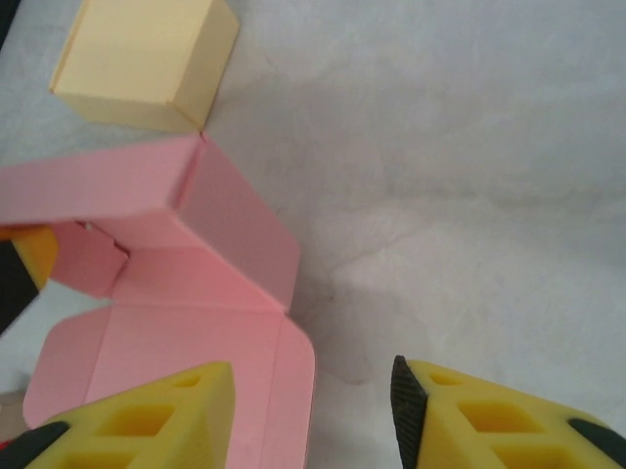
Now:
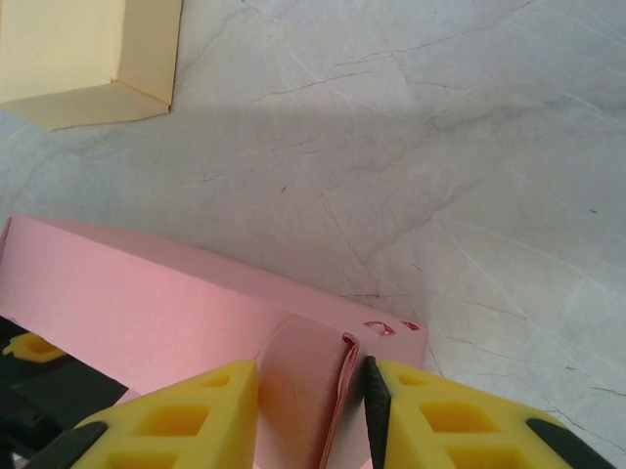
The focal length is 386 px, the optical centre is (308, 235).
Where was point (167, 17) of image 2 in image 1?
[217, 65]
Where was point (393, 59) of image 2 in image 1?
[375, 139]
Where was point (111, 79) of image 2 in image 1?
[167, 101]
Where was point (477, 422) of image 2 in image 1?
on the gripper
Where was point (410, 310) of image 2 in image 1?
[353, 312]
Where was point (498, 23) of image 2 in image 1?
[444, 135]
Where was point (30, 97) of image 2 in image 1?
[89, 95]
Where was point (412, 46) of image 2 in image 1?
[388, 134]
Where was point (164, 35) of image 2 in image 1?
[211, 78]
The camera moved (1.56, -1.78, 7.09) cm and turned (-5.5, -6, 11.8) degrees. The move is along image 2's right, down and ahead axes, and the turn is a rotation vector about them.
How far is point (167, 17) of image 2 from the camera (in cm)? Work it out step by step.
Same point in image 1: (217, 65)
Lens distortion: small
Corrected for the turn = (217, 65) rotated by (5.5, 6, -11.8) degrees = (218, 43)
Parallax in x = 218 - 167 = 51 px
Pixels from centre = 218 - 308 = -90 px
Depth = (focal length × move right - pixels from centre × move ahead) / parallax = (386 × 1.56 - (-90) × 7.09) / 51 = (602.16 - (-638.1)) / 51 = 1240.26 / 51 = 24.3 cm
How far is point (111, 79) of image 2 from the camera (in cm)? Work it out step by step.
Same point in image 1: (167, 101)
Lens distortion: small
Corrected for the turn = (167, 101) rotated by (5.5, 6, -11.8) degrees = (179, 92)
Parallax in x = 179 - 111 = 68 px
Pixels from centre = 179 - 308 = -129 px
Depth = (focal length × move right - pixels from centre × move ahead) / parallax = (386 × 1.56 - (-129) × 7.09) / 68 = (602.16 - (-914.61)) / 68 = 1516.77 / 68 = 22.3 cm
